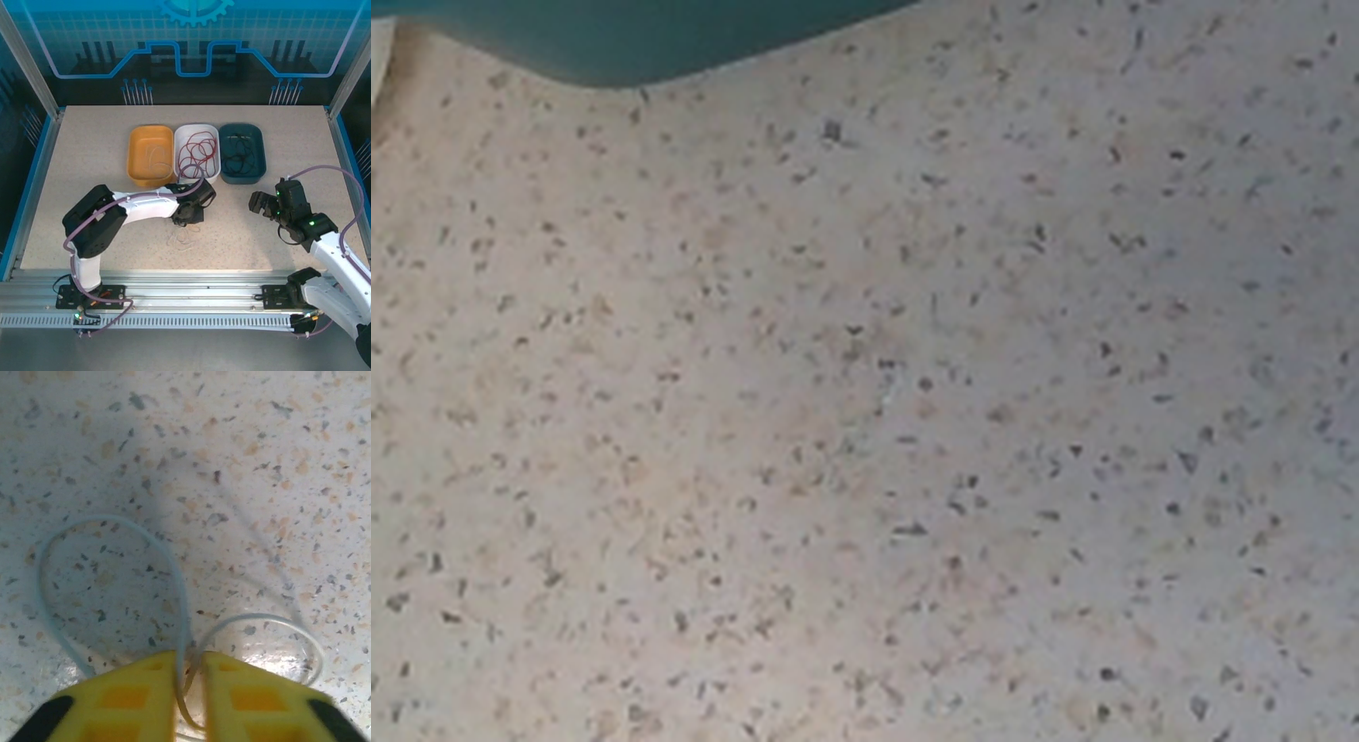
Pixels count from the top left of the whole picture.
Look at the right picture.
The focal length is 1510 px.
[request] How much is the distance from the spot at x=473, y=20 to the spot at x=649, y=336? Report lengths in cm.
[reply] Approximately 6.1 cm.
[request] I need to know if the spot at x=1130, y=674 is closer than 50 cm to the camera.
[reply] Yes.
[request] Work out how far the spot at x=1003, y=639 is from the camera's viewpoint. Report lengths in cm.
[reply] Approximately 22.3 cm.
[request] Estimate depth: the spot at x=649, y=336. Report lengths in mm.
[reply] Approximately 262 mm.
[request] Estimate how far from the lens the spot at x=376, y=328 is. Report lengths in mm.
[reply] Approximately 290 mm.
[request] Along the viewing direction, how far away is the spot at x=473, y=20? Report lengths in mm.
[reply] Approximately 224 mm.
